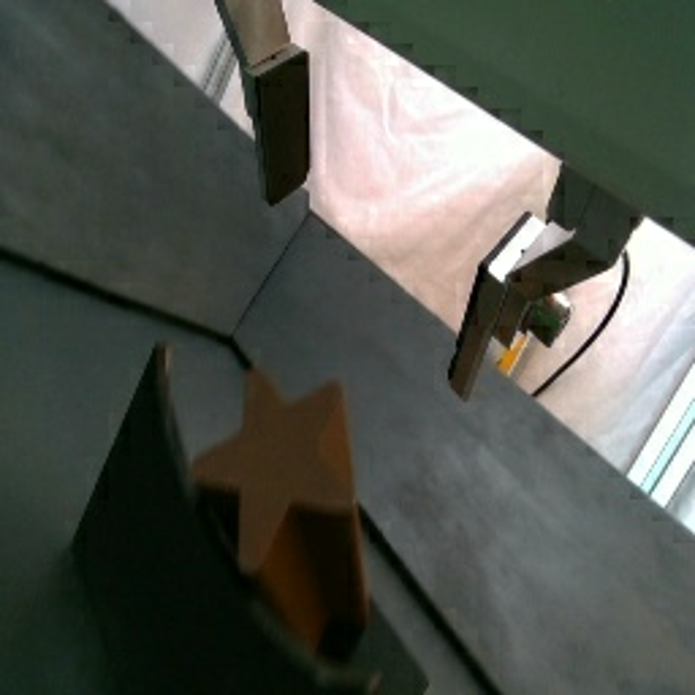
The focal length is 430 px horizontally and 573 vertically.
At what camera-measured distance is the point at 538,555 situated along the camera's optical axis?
33.3cm

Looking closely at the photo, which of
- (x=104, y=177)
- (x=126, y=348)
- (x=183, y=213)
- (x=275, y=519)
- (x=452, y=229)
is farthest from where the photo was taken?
(x=452, y=229)

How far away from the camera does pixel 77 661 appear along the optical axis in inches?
5.64

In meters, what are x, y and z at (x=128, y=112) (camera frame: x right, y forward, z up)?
(-0.194, 0.389, 0.165)

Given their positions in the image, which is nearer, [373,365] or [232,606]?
[232,606]

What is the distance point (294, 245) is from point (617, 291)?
396 millimetres

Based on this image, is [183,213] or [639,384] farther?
[639,384]

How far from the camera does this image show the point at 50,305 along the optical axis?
0.30 metres

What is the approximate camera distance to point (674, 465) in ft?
1.32

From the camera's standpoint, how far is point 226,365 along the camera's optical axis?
0.43 metres

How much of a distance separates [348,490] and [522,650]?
0.24m

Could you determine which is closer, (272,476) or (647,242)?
(272,476)

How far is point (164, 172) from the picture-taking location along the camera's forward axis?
415 millimetres

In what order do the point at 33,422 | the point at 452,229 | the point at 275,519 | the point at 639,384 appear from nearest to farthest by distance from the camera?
the point at 275,519 → the point at 33,422 → the point at 639,384 → the point at 452,229

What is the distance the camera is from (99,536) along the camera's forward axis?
0.17 m

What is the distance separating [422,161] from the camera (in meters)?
0.63

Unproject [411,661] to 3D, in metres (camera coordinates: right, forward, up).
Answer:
(0.033, 0.193, -0.106)

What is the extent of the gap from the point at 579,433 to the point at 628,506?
5.10 inches

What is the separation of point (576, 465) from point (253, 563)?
1.167 ft

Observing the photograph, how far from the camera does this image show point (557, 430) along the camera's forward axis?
15.86 inches

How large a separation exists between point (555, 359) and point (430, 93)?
35.3 centimetres

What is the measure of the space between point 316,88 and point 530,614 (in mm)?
703

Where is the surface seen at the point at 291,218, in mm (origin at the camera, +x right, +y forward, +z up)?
(-65, 581, 135)
